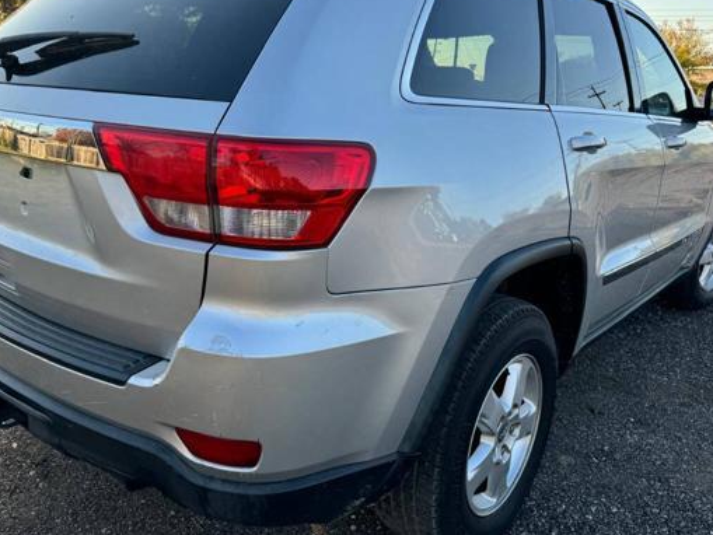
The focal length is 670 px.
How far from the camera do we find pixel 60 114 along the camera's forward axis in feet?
5.43

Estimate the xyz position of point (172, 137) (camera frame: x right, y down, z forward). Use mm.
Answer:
(-411, -290, 1484)

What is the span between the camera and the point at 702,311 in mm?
4694

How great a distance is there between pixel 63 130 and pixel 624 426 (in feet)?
8.71

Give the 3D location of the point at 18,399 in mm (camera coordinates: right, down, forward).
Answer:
(-953, 373, 1877)

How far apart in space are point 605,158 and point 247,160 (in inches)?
63.4

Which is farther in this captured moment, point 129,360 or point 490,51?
point 490,51

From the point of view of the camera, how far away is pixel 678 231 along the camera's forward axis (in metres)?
3.61

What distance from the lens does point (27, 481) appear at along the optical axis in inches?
97.1

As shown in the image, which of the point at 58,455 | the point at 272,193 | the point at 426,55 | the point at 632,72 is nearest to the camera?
the point at 272,193

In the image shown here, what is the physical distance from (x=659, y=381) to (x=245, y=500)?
8.88 ft

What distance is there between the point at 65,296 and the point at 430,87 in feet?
3.69

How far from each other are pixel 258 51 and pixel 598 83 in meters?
1.78

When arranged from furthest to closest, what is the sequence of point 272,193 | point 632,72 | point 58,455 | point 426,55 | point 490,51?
point 632,72, point 58,455, point 490,51, point 426,55, point 272,193

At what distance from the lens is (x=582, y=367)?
3.71 m

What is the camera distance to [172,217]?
59.8 inches

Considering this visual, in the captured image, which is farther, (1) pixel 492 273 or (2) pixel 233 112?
(1) pixel 492 273

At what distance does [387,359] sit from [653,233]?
2105 millimetres

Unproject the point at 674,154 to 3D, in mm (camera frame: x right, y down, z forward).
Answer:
(1534, -546, 3296)

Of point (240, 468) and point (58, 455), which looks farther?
point (58, 455)

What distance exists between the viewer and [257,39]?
5.23 ft

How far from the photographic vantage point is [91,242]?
65.0 inches

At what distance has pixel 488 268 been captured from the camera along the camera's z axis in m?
1.90
